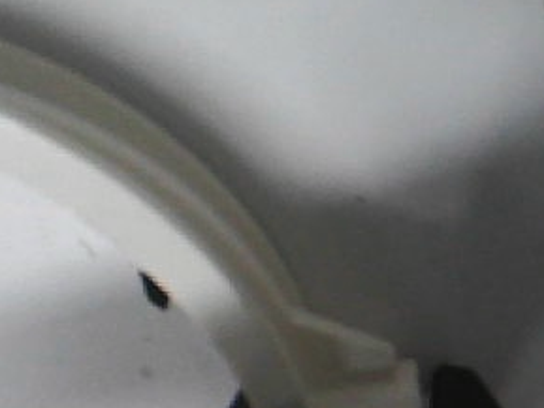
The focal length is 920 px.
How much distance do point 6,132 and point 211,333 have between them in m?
0.031

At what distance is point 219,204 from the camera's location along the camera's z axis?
4.52 inches

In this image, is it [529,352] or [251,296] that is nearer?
[251,296]

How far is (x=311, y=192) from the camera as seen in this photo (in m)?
0.120

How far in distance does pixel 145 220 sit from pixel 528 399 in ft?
0.204

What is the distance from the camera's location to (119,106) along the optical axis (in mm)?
115

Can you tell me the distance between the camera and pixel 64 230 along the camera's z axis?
12.4cm

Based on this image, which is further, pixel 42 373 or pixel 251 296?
pixel 42 373

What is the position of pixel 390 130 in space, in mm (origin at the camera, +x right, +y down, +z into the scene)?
(15, -9, 117)

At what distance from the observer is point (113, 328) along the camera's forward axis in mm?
129

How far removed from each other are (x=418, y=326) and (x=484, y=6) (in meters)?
0.044

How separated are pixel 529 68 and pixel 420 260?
0.029 meters

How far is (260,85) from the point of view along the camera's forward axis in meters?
0.116

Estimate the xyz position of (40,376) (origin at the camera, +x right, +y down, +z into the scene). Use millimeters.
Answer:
(-32, 24, 132)

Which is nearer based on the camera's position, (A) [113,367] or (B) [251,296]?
(B) [251,296]

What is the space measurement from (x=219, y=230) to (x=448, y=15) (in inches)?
1.50

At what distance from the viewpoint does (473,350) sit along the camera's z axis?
0.415ft

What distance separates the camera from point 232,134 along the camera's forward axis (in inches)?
4.65

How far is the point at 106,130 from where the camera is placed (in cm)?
10.8

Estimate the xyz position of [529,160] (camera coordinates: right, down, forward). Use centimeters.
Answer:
(3.3, -0.6, 11.7)
